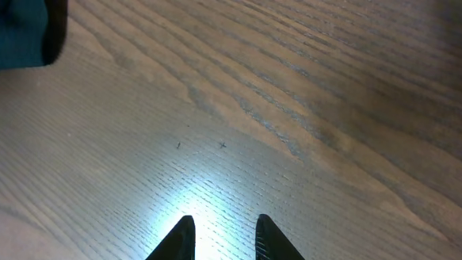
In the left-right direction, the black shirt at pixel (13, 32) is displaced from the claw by 0.206 m left.
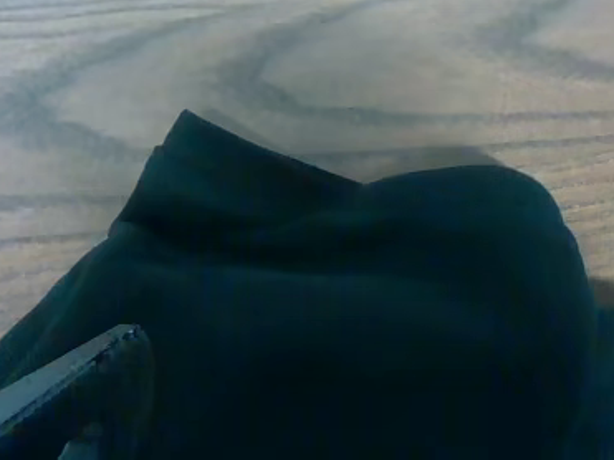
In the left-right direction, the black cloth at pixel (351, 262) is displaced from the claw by 0.011 m left.
